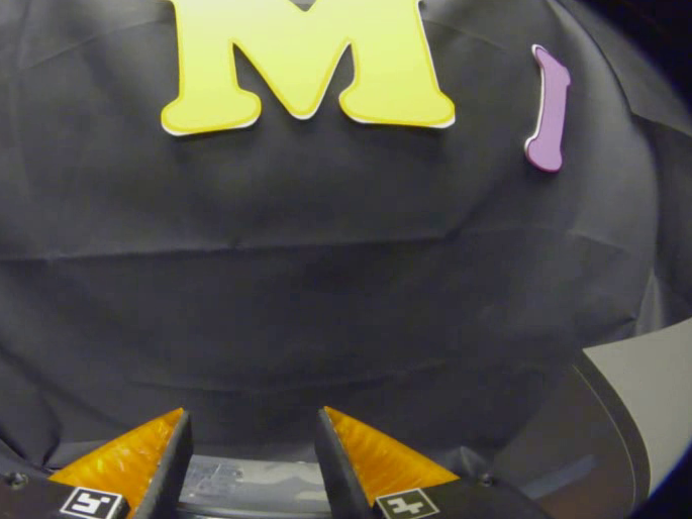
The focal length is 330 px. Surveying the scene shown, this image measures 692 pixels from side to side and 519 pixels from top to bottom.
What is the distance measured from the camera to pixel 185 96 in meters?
0.30

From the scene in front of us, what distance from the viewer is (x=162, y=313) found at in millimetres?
453

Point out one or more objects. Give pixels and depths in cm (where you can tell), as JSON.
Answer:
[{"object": "black cloth wall", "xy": [252, 305], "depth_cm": 47.6}, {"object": "pale grey panel", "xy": [661, 386]}, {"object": "small square black-and-white marker tag", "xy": [92, 504], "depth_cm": 3.9}]

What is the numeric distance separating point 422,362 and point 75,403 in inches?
33.20

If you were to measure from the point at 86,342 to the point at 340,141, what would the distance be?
1.952ft

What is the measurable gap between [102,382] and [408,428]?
2.560 feet

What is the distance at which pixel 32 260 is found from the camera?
1.149 ft

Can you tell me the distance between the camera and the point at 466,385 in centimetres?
71.0

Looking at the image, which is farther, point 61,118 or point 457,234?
point 457,234

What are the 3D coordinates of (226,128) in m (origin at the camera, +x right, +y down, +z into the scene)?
(-0.129, -0.182, 0.338)

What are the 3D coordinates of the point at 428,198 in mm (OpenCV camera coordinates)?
(122, -99, 448)

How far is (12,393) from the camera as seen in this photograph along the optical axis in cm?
43.7

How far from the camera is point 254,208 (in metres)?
0.40

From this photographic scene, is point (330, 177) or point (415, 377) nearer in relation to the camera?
point (330, 177)

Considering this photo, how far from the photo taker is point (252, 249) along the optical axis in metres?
0.43

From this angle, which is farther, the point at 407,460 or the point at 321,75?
the point at 321,75

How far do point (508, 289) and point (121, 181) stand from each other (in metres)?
0.68

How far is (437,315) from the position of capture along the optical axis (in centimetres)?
56.8
